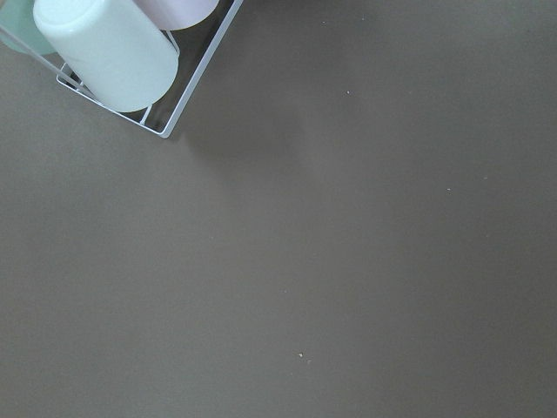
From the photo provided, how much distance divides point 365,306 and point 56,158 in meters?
0.347

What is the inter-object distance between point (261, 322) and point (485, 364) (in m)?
0.205

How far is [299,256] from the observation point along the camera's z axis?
0.388 metres

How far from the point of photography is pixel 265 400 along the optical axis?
1.237ft

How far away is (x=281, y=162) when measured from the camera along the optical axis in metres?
0.399

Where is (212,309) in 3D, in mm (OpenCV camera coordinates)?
(-64, 95, 390)

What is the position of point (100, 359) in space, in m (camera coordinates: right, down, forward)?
(-0.174, 0.145, 0.395)

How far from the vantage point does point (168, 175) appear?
16.09 inches

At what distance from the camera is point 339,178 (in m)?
0.392

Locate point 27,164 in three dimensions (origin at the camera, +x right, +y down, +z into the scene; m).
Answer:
(-0.264, -0.050, 0.424)

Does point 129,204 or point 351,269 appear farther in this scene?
point 129,204

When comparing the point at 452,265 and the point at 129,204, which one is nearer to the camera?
the point at 452,265

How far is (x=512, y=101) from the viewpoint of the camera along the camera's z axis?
384 millimetres

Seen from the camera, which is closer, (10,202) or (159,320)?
(159,320)

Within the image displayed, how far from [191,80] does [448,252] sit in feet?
0.993

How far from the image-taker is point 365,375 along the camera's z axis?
0.371 metres

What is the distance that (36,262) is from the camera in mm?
412

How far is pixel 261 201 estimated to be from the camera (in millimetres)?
397

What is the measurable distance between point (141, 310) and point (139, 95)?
20.6cm

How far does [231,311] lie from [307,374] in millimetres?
91

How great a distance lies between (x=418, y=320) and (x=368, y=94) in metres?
0.220
